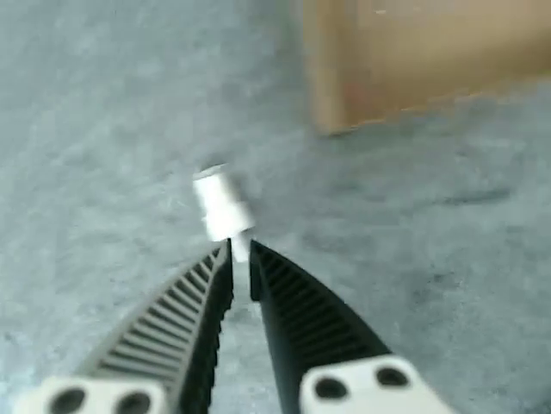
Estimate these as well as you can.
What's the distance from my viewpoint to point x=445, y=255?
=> ~23.7 centimeters
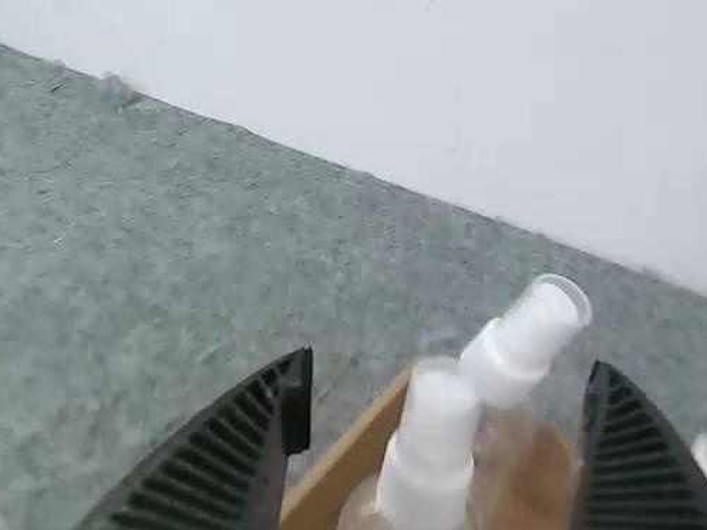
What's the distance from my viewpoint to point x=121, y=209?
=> ~39.8 centimeters
